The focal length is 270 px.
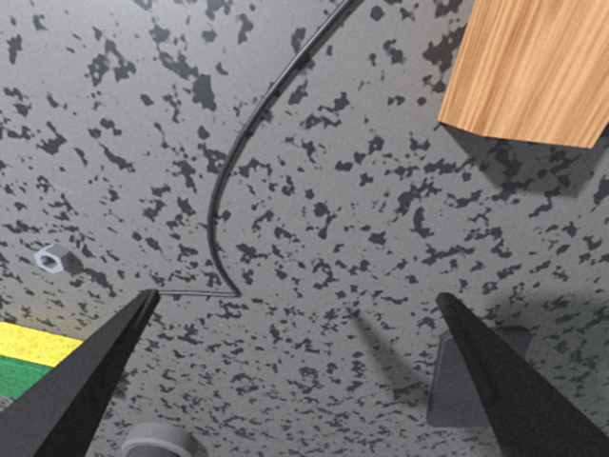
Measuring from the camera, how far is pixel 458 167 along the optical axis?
0.169 m

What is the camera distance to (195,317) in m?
0.244

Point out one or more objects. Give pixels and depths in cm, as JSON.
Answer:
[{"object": "block", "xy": [533, 71], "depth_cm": 10.3}, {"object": "sponge", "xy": [29, 356], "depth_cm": 24.0}, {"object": "nut", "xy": [58, 254], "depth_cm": 20.6}, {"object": "phone", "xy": [457, 384], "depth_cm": 26.1}]

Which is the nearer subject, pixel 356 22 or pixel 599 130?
pixel 599 130

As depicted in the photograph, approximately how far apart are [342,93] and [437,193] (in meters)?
0.088

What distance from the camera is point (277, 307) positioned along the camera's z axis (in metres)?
0.234

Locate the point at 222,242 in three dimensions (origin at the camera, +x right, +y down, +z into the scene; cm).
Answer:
(-6.2, 1.0, 20.4)

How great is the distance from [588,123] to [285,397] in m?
0.326

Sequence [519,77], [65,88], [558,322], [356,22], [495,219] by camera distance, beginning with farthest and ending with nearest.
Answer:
[558,322], [495,219], [65,88], [356,22], [519,77]

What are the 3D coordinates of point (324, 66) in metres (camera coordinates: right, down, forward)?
(0.011, -0.087, 0.146)

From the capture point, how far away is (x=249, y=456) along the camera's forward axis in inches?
14.64

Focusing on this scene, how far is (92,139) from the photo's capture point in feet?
0.559

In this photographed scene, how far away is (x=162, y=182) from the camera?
0.182 metres

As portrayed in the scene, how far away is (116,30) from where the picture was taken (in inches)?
5.60

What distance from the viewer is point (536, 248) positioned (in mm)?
194

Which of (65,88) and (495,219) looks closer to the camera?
(65,88)

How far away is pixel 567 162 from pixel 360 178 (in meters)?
0.124

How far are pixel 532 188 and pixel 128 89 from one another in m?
0.252
